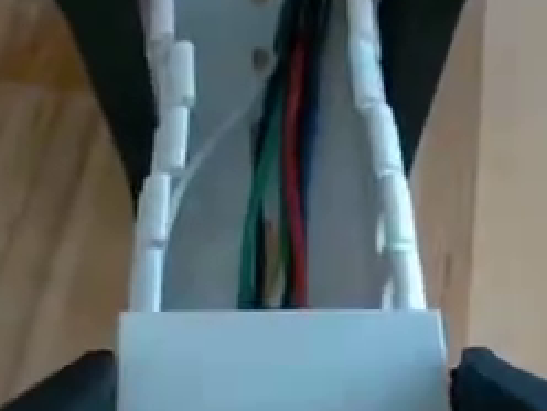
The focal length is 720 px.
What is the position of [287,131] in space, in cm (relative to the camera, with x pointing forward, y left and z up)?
(15.1, -0.3, 1.5)

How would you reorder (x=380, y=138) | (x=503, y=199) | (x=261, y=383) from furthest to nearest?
1. (x=503, y=199)
2. (x=380, y=138)
3. (x=261, y=383)

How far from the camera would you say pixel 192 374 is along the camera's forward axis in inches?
3.79

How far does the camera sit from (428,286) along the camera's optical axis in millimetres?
164

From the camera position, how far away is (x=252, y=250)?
141mm

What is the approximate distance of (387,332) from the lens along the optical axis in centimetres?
10.1

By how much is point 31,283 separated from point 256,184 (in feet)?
0.186

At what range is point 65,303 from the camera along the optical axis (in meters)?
0.157

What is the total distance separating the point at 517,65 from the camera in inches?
7.51

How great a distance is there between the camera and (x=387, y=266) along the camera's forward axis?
4.83 inches

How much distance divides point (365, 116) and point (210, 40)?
0.052m

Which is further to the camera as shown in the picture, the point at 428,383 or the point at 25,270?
the point at 25,270

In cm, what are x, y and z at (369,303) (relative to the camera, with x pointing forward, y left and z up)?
(13.0, -1.7, -1.8)

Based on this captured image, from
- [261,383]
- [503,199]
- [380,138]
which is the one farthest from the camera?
[503,199]

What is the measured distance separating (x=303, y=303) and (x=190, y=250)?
2.6cm

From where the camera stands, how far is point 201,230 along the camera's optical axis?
0.145 meters

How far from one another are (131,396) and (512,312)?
100 millimetres

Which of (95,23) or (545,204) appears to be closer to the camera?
(95,23)

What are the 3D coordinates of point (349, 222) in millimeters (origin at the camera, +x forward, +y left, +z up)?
(139, -14, -3)

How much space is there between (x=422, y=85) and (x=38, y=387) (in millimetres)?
89

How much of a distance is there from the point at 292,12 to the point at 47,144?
2.60 inches

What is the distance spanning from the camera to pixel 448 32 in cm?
13.3

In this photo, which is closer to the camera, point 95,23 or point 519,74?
point 95,23
